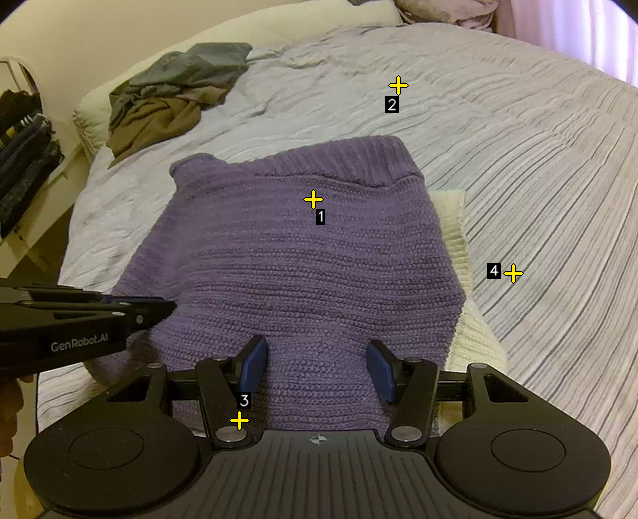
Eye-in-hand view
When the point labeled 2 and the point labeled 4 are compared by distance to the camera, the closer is the point labeled 4.
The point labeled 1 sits 0.170 m from the camera.
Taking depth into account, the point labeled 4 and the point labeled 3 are 0.166 m apart.
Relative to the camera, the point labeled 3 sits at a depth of 0.062 m.
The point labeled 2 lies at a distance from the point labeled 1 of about 0.338 m.
